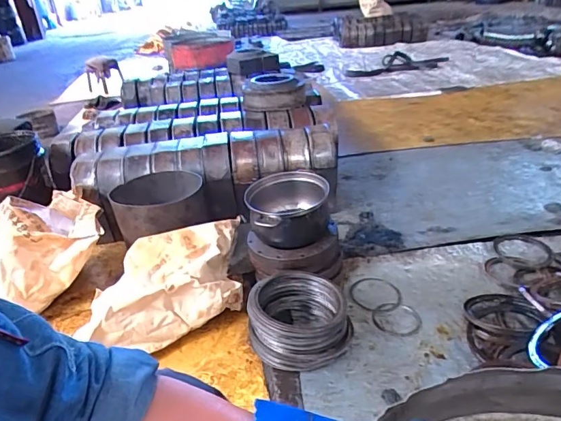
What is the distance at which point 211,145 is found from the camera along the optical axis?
1.62 metres

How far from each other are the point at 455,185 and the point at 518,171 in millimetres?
416

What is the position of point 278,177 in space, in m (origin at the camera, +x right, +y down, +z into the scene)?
(-0.007, -0.098, 1.265)

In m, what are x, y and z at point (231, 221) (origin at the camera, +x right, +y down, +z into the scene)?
(-0.146, 0.034, 1.273)

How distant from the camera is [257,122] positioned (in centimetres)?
198.0

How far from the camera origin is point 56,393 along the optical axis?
0.28m

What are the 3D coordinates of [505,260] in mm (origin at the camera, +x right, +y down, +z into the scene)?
(649, 144, 1246)

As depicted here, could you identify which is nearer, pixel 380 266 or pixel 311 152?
pixel 380 266

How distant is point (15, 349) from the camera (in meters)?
0.26

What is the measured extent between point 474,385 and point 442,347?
1.755ft

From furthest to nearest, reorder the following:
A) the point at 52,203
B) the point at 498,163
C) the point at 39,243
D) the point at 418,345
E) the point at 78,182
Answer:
the point at 498,163 → the point at 78,182 → the point at 52,203 → the point at 39,243 → the point at 418,345

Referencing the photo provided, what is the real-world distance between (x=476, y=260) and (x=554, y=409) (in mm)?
786

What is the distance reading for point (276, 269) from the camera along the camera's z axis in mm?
1109

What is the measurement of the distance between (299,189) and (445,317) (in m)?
0.52

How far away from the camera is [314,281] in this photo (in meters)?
1.05

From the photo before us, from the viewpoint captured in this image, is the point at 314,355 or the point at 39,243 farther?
the point at 39,243

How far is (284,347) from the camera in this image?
0.90 m

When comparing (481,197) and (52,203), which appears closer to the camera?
(52,203)

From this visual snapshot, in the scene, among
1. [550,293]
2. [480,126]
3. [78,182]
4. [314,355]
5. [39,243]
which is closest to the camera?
[314,355]

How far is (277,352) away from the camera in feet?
3.00

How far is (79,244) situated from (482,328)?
110.0cm

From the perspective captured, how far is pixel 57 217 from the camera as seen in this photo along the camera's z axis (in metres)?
1.37

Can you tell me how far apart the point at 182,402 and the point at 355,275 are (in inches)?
36.10
